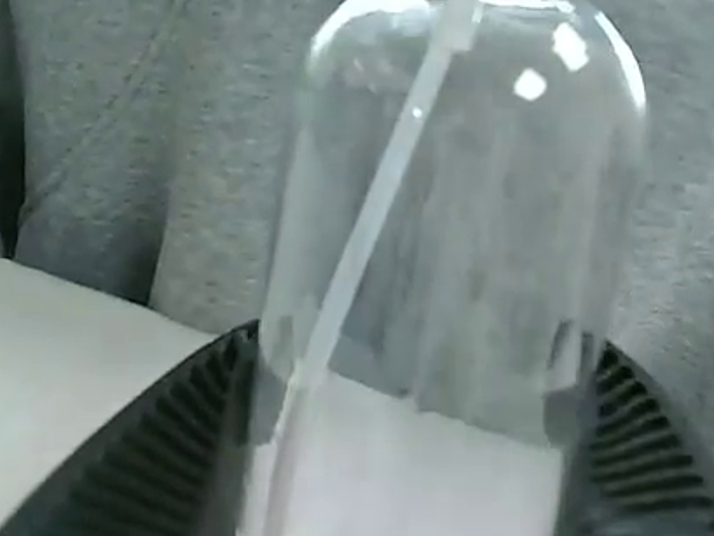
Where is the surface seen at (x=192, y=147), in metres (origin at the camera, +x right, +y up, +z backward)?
(-0.066, 0.048, -0.314)

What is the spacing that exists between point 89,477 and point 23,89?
1.004 ft

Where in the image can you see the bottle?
(466, 213)

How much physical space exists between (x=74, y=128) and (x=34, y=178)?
4.1cm

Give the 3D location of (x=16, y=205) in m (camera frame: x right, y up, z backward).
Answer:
(-0.173, 0.032, -0.402)

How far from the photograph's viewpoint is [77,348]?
0.331 meters

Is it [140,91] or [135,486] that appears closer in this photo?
[135,486]

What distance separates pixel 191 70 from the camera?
0.993ft

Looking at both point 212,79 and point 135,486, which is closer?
point 135,486

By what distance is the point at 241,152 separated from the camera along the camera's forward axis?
1.005 ft

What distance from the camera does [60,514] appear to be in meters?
0.086

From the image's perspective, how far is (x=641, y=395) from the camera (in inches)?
4.21

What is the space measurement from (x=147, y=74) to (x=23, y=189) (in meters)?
0.125

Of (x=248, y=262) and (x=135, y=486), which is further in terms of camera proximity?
(x=248, y=262)

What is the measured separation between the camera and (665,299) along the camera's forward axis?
10.77 inches

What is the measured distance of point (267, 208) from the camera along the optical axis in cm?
31.3

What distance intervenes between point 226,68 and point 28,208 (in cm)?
14.6

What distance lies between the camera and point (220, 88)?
0.981 ft
